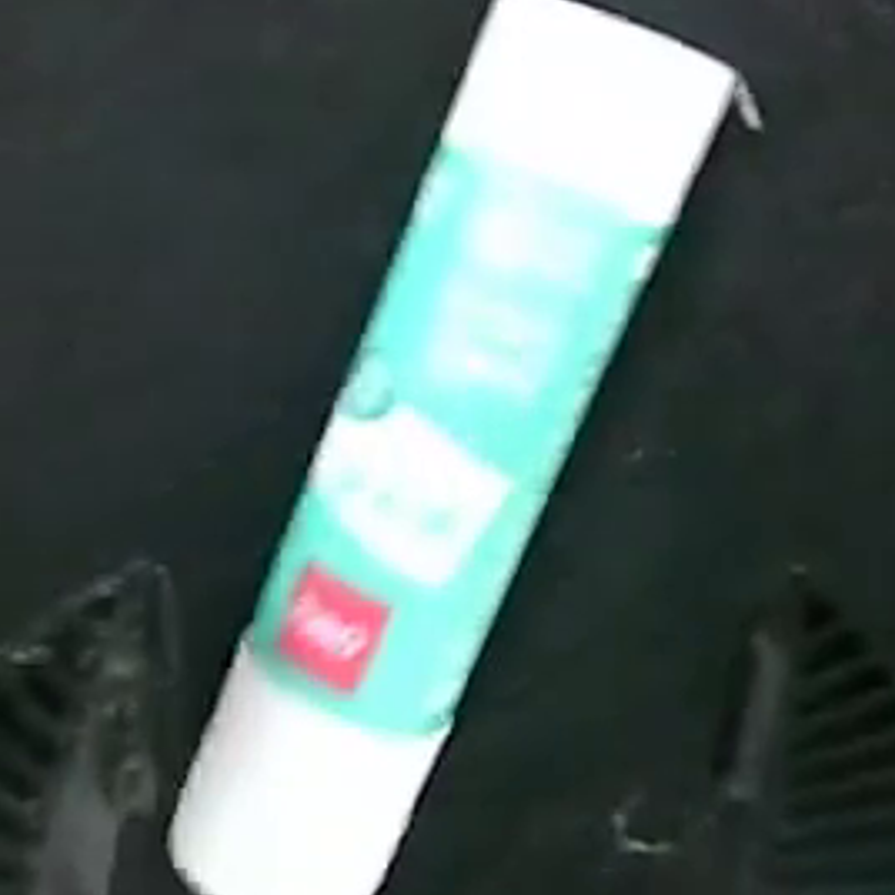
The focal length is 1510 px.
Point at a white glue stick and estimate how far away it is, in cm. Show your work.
Location: (442, 459)
Edge pixels: (331, 423), (538, 517)
Apparent span = √((538 − 331)² + (517 − 423)²) = 227 px
Real span ≈ 2.0 cm
Depth = focal length × real span / apparent span = 1510 × 2.0 / 227 = 13.3 cm
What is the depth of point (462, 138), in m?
0.125
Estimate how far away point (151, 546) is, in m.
0.148
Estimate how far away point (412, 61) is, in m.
0.137
